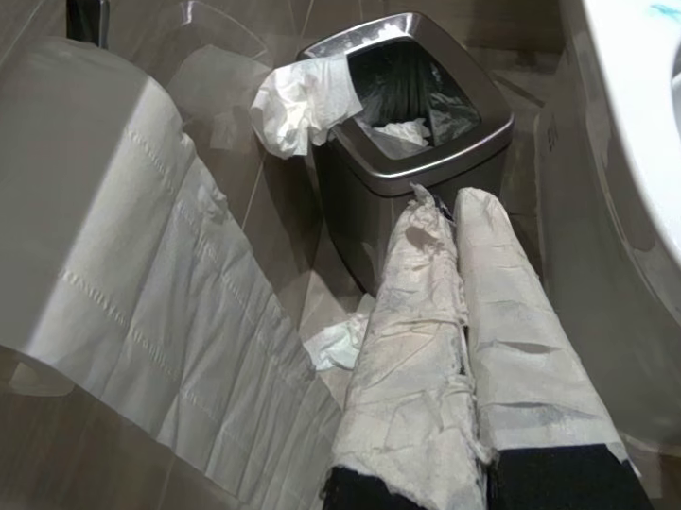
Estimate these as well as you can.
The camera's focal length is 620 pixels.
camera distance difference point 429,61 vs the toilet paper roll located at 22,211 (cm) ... 50
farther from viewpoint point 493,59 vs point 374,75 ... point 493,59
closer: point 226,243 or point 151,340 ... point 151,340
